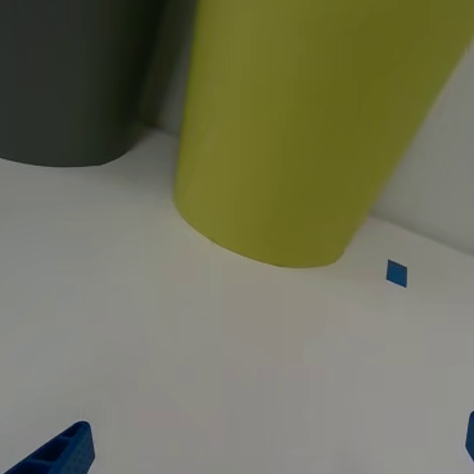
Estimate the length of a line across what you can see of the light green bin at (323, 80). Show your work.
Actual span ≈ 17.2 cm
Opposite edges: (196, 4), (417, 130)
Apparent span = sqrt((417 - 196)^2 + (130 - 4)^2) = 254 px
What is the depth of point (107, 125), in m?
0.398
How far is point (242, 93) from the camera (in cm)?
31.7
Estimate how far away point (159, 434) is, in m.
0.232
